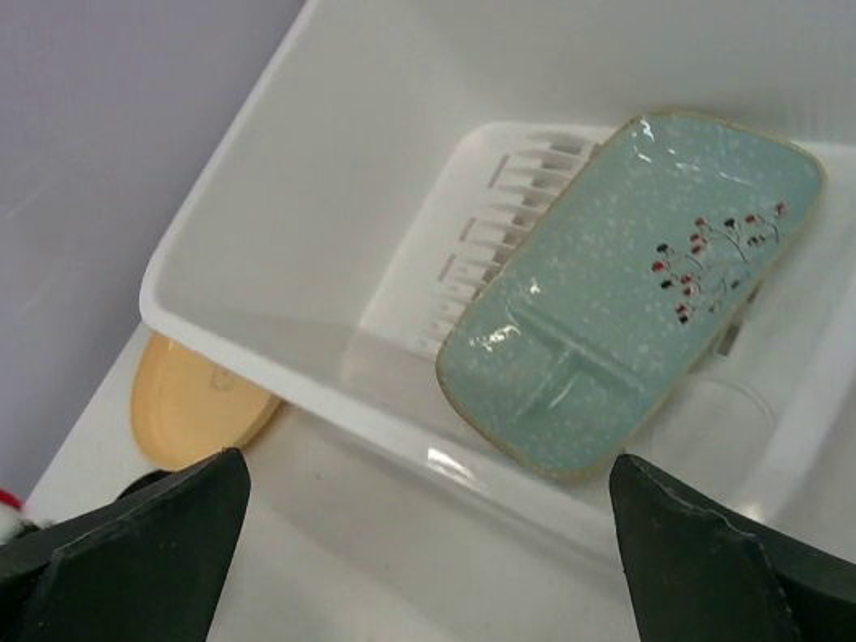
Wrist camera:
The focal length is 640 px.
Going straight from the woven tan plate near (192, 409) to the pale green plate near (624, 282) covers 39.2 cm.
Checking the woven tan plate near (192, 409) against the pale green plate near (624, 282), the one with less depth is the pale green plate.
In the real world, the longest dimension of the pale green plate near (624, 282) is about 21.8 cm.
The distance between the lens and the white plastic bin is 44.9 cm.
